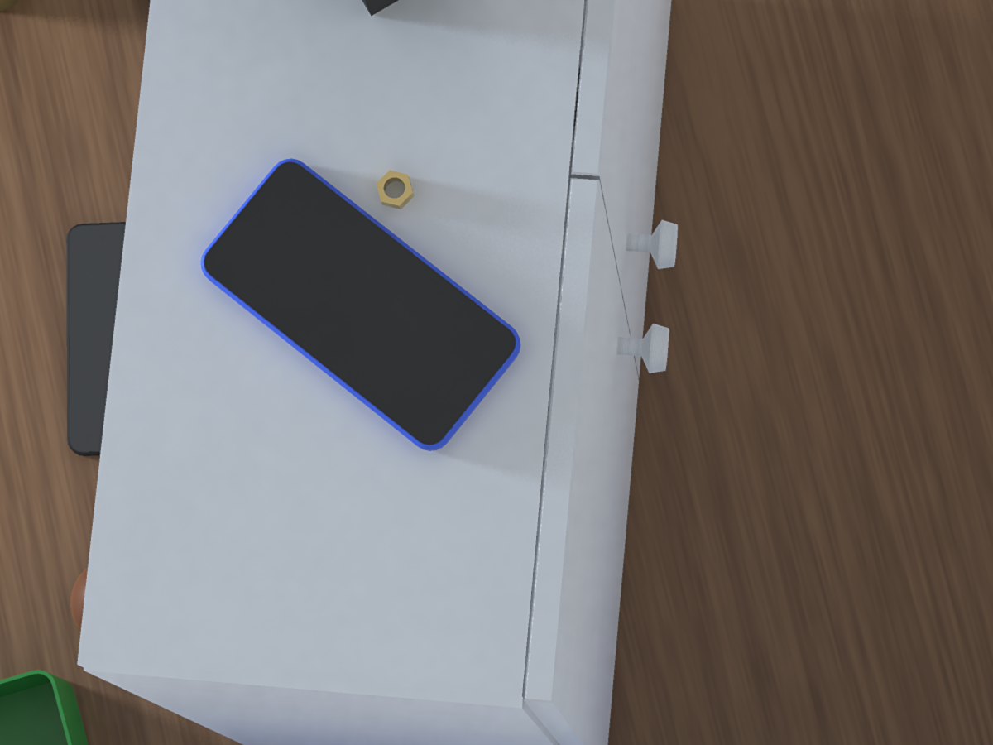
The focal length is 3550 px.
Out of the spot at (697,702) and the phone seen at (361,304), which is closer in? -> The phone seen at (361,304).
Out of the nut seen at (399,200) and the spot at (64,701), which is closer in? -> The nut seen at (399,200).
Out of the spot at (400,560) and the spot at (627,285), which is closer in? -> The spot at (400,560).
